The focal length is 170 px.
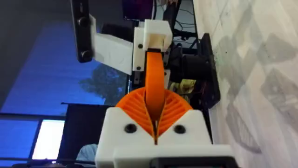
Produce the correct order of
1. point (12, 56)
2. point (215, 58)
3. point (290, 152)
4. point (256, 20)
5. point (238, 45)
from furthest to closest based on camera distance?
point (12, 56) → point (215, 58) → point (238, 45) → point (256, 20) → point (290, 152)

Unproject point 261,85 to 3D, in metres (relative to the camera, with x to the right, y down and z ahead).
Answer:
(0.167, 0.005, 0.257)

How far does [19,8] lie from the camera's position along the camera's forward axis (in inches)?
99.90

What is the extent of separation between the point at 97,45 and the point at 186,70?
0.701 feet

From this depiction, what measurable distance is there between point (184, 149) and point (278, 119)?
182 millimetres

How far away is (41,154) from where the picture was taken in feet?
6.449

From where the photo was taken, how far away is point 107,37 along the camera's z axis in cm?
31.1

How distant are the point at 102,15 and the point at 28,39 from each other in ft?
3.606

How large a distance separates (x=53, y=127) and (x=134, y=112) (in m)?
2.309

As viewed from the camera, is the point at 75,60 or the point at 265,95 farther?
the point at 75,60

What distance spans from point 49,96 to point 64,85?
0.226m

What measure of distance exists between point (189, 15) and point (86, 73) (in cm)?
158.7

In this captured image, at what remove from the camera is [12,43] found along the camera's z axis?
235.6 cm

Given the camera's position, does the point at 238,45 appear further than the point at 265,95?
Yes

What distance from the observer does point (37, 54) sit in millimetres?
2331

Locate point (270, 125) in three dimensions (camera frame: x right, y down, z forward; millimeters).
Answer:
(165, 61, 234)

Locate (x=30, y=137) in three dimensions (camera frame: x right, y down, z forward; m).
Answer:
(-1.432, 0.657, 2.020)

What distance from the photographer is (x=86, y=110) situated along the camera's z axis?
5.896 ft

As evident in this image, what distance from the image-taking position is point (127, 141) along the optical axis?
123mm

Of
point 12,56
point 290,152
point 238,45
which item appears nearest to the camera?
point 290,152

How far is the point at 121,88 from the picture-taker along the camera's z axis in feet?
7.499

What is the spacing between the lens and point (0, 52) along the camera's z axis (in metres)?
2.300

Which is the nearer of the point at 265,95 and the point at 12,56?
the point at 265,95
